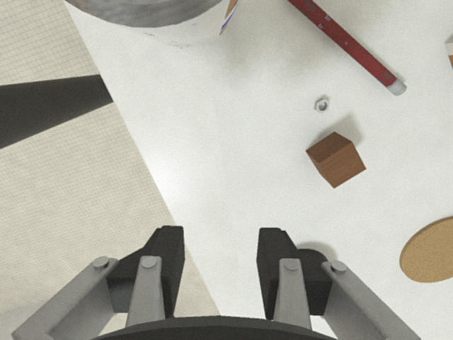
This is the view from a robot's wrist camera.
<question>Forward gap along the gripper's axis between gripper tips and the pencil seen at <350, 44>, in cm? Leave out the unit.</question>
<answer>10.3</answer>
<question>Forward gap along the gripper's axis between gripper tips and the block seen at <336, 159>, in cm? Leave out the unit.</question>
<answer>8.6</answer>
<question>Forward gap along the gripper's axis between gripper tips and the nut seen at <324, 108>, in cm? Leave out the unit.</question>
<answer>11.1</answer>
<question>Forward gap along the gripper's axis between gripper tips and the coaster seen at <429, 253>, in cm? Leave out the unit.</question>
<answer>12.2</answer>
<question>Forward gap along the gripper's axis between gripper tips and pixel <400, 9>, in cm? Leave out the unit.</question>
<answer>11.3</answer>
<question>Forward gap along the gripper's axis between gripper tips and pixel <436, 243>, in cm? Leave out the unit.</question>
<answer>12.1</answer>
